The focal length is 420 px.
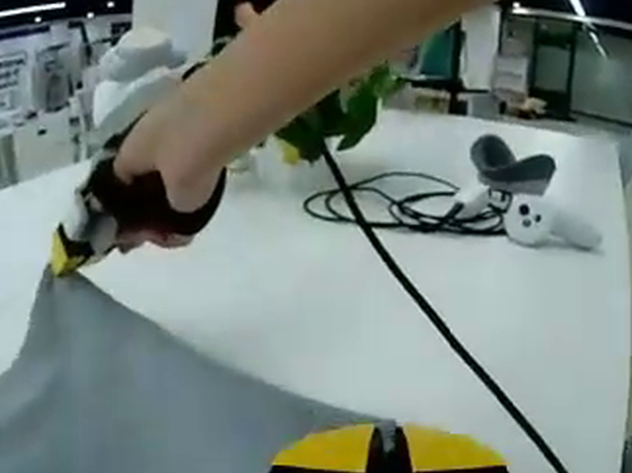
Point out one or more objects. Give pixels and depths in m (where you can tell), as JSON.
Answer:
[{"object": "white table", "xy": [445, 305], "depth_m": 0.378}, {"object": "black cable", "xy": [458, 348]}, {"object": "grey towel", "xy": [87, 446], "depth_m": 0.215}]

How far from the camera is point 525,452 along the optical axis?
215 mm

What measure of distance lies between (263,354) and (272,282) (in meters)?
0.114

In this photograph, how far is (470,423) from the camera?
247 mm

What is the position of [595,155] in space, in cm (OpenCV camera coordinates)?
(84.6, -25.8, 104.8)

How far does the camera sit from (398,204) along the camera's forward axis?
596 millimetres

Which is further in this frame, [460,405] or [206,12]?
[206,12]

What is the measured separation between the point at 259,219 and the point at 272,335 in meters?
0.264

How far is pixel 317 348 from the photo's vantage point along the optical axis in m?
0.331

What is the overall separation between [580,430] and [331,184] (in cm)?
57.7

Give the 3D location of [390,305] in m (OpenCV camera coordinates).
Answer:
(0.069, 0.065, 0.382)

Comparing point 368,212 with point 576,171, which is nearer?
point 368,212

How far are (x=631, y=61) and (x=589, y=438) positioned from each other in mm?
6498

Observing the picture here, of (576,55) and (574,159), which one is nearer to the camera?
(574,159)

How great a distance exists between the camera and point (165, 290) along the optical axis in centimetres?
41.6

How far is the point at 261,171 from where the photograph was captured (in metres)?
0.812

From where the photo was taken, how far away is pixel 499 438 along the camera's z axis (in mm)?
230

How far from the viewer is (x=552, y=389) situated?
0.263 m
